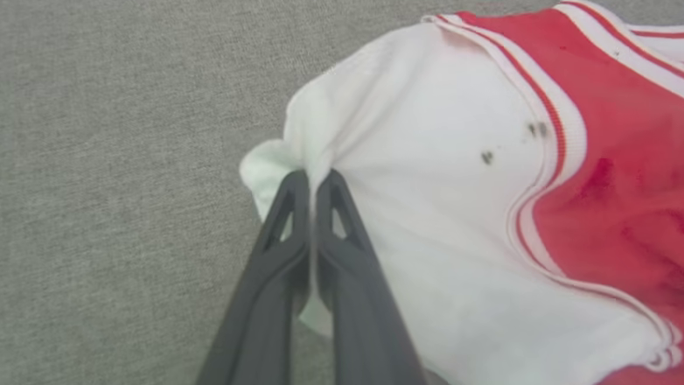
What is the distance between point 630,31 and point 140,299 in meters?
0.25

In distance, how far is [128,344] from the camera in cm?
15.1

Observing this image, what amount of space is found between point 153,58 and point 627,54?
223mm

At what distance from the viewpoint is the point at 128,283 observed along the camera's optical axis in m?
0.16

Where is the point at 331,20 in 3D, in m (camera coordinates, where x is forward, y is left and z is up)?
(0.208, 0.005, 0.086)

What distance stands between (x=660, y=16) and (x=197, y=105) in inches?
9.67

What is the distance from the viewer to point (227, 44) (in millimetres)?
199

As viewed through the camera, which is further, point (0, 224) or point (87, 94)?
point (87, 94)

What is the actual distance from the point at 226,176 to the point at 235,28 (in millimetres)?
79

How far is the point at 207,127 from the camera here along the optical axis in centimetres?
18.2

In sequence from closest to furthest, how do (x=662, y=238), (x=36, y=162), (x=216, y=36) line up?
(x=662, y=238) → (x=36, y=162) → (x=216, y=36)

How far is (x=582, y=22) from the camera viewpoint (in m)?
0.20

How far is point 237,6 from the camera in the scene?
0.21 metres

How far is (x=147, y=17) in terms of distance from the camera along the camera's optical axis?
0.671ft

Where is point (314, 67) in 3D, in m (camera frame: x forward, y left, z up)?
(0.196, 0.013, 0.058)

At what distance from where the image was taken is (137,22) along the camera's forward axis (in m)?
0.20

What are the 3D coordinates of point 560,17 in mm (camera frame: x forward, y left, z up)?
(198, -104, 83)

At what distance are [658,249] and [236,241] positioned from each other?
152mm

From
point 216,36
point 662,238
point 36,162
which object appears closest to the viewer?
point 662,238

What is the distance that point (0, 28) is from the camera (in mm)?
200

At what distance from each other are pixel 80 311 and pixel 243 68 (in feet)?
0.38

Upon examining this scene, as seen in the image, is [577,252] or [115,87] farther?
[115,87]
